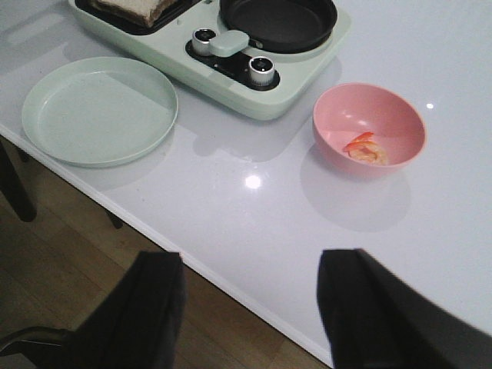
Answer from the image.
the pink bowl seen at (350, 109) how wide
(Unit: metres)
Something like 0.134 m.
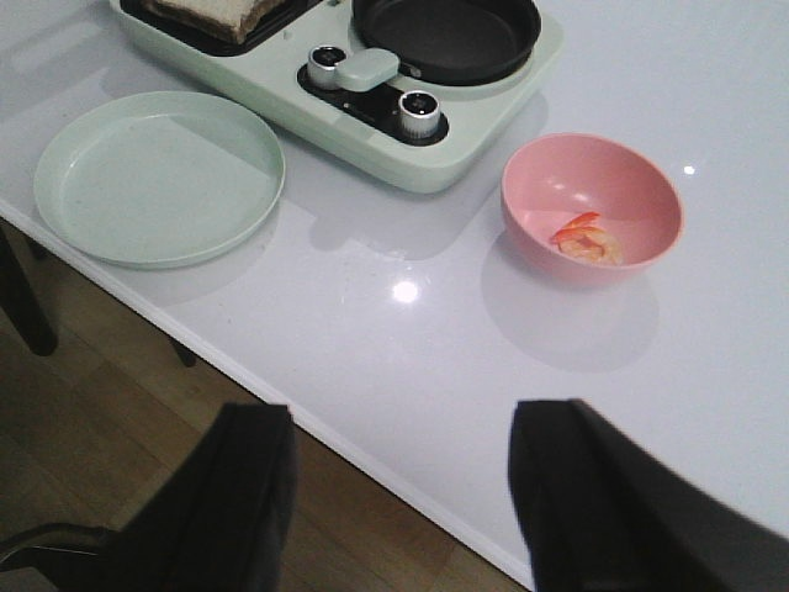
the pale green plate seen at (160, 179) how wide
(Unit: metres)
Something like 0.182 m.
